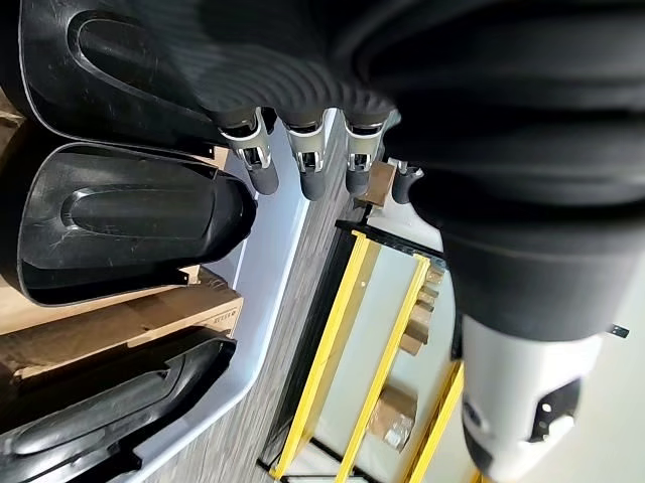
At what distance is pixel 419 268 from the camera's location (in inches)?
57.37

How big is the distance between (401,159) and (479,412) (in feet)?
0.197

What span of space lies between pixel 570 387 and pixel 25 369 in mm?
461

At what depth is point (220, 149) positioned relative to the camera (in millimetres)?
424

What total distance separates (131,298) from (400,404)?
4.961 ft

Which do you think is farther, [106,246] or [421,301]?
[421,301]

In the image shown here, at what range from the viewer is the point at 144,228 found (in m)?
0.418

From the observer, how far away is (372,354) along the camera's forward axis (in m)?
1.735

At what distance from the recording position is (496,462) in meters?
0.072

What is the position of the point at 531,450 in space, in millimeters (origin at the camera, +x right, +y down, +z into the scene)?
(43, 41, 68)

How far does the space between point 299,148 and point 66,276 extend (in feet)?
1.172

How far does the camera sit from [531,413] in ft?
0.211

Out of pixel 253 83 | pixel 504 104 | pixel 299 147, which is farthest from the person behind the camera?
pixel 299 147

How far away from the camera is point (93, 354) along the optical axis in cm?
37.7

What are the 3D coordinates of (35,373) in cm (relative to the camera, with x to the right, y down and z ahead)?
(-31.1, 12.2, 33.1)

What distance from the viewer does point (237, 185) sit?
509 mm

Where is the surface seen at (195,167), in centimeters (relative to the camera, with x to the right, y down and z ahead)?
(-18.4, -12.5, 43.1)

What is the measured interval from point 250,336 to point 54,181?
377mm

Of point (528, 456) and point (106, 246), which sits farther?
point (106, 246)

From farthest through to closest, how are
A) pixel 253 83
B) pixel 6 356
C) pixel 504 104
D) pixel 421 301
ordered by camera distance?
1. pixel 421 301
2. pixel 6 356
3. pixel 253 83
4. pixel 504 104

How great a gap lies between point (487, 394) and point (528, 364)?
1.3 cm

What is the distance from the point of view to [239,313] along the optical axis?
56.7 centimetres
